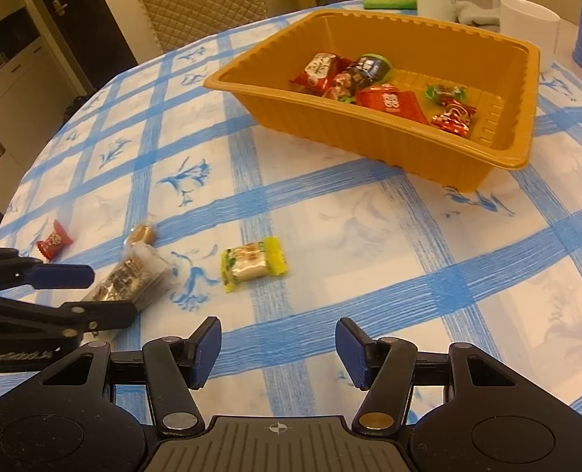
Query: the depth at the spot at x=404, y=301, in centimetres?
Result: Approximately 19.4 centimetres.
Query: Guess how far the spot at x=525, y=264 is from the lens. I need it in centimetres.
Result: Approximately 18.5 centimetres.
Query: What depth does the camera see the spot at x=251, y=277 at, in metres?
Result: Approximately 0.221 metres.
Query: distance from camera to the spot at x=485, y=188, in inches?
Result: Approximately 8.9 inches.
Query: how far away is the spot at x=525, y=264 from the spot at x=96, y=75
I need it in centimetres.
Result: Approximately 350.5 centimetres.
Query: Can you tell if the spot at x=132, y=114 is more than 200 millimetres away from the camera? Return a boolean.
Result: True
